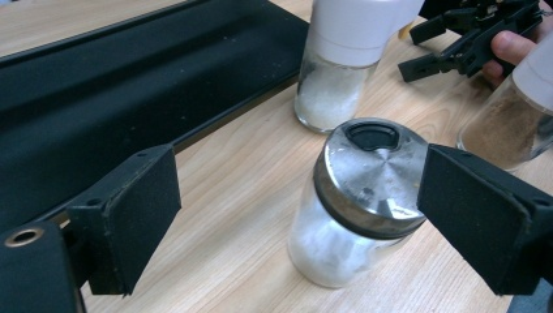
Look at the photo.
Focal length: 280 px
**Question:** The salt grinder located at [343, 61] vs the point at [531, 192]: how much deeper into the scene is the first? Report lengths in cm. Answer in JSON.
**Answer:** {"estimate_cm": 13.9}

**Question:** How far into the scene is the shaker located at [361, 202], counting from the camera? Report lengths in cm. Answer in JSON.
**Answer:** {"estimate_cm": 11.0}

**Question:** Can you tell how far the point at [441, 31] is from the camera? Report lengths in cm. Answer in JSON.
**Answer:** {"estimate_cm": 36.2}

